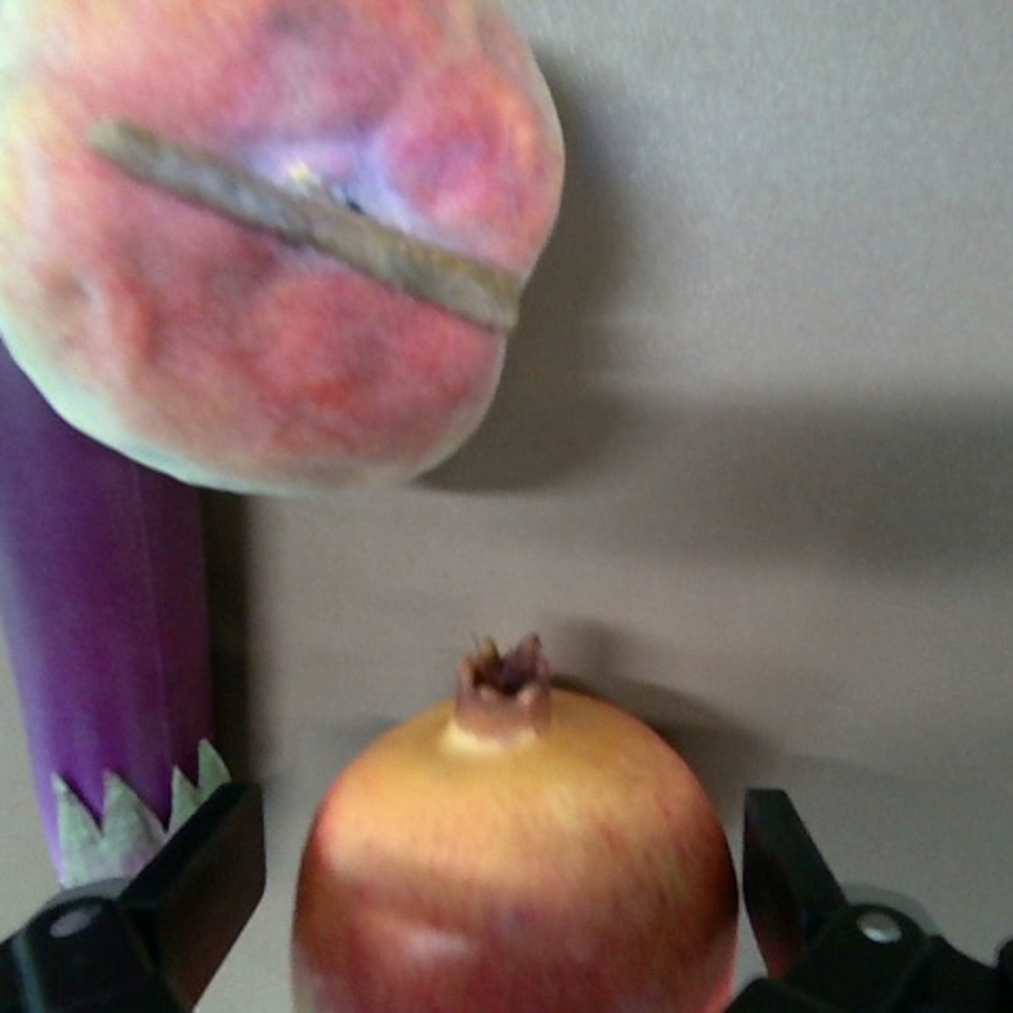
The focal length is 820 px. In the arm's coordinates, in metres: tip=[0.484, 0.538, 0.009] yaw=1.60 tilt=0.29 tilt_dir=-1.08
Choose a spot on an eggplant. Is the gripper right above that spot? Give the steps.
Eggplant: at (85, 572)
Spot straight below the gripper: (531, 769)
Offset right in the image ≈ -0.077 m
Offset up in the image ≈ 0.049 m
Image right, in the arm's axes = (cos(yaw), sin(yaw)) = (cos(1.60), sin(1.60)) = (-0.029, 1.000)
Image up, in the arm's axes = (-sin(yaw), cos(yaw)) = (-1.000, -0.029)
Move = offset right × image right + offset up × image up = -0.077 × (-0.029, 1.000) + 0.049 × (-1.000, -0.029) = (-0.047, -0.078) m
Goal = tip + move = (0.484, 0.538) + (-0.047, -0.078) = (0.437, 0.460) m
Length of the move = √((-0.047)² + (-0.078)²) = 0.091 m
Lined up (within 0.02 m)? 0.091 ≥ 0.02, so no
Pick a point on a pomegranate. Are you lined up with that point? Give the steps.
Pomegranate: at (513, 866)
Spot straight below the gripper: (531, 769)
Offset right in the image ≈ 0.016 m (measured parallel to the ground, though from here the point appears left of the landing spot)
Offset up in the image ≈ 0.022 m (measured parallel to the ground, though from here the point appears below the landing spot)
Image right, in the arm's axes = (cos(yaw), sin(yaw)) = (cos(1.60), sin(1.60)) = (-0.029, 1.000)
Image up, in the arm's axes = (-sin(yaw), cos(yaw)) = (-1.000, -0.029)
Move = offset right × image right + offset up × image up = 0.016 × (-0.029, 1.000) + 0.022 × (-1.000, -0.029) = (-0.022, 0.015) m
Goal = tip + move = (0.484, 0.538) + (-0.022, 0.015) = (0.462, 0.553) m
Length of the move = √((-0.022)² + 0.015²) = 0.027 m
Lined up (within 0.02 m)? 0.027 ≥ 0.02, so no
